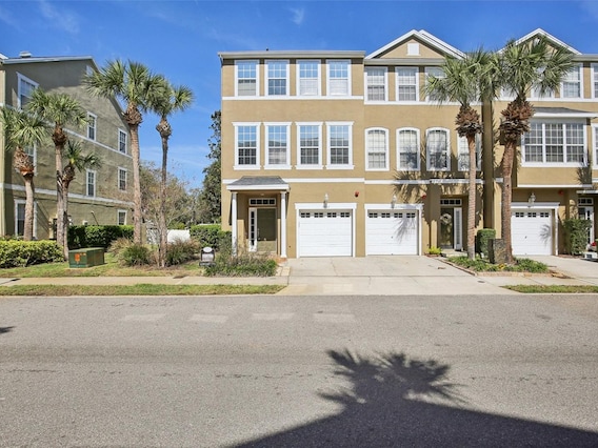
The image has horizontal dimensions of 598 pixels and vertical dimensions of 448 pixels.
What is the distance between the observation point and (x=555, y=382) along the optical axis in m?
4.43

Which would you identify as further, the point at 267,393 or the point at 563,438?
the point at 267,393

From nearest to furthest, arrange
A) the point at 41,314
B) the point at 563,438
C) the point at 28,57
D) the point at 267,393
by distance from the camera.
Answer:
the point at 563,438, the point at 267,393, the point at 41,314, the point at 28,57

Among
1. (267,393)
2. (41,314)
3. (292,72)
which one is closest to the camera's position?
(267,393)

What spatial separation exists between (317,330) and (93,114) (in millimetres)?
26097

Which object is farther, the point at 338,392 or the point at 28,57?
the point at 28,57

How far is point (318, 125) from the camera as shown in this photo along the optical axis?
18.2 m

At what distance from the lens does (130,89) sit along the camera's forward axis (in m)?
14.8

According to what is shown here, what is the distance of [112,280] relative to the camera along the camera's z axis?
1208 centimetres

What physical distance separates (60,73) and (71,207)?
831 centimetres

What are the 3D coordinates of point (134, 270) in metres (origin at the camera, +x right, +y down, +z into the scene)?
(-5.98, 1.70, 13.57)

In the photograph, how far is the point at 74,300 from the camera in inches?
369

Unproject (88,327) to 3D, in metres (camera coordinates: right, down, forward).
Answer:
(-3.85, 1.90, 6.86)

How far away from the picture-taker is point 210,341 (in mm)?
6028

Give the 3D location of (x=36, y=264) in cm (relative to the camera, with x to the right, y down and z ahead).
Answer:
(-1079, 166, 1538)

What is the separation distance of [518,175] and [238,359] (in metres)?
17.3

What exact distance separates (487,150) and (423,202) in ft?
13.1

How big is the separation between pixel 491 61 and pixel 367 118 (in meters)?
6.22

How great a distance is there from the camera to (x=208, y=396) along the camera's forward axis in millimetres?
4066

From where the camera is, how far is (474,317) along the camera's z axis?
754 cm

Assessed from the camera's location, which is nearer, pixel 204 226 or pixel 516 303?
pixel 516 303

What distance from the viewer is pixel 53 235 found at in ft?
73.2

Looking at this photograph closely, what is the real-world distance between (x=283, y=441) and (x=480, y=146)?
62.7ft
